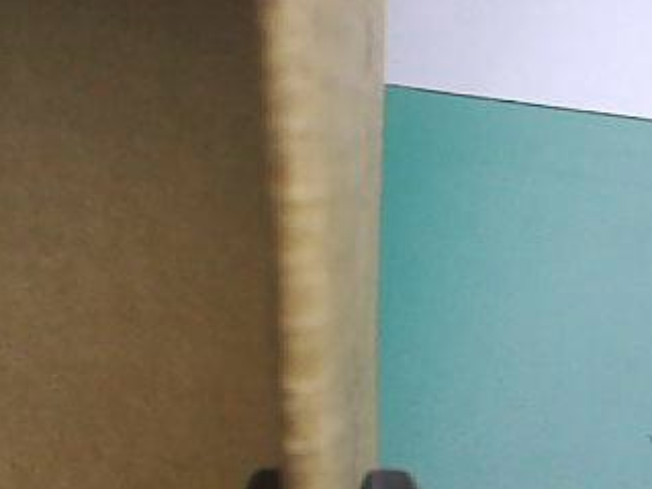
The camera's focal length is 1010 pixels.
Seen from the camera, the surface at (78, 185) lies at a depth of 20 cm.
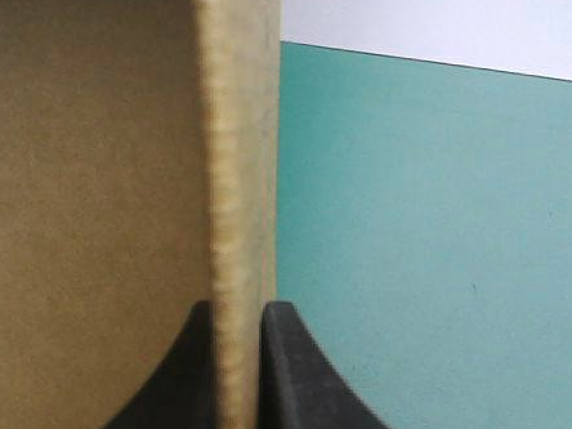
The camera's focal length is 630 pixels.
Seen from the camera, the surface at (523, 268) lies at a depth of 49 cm.
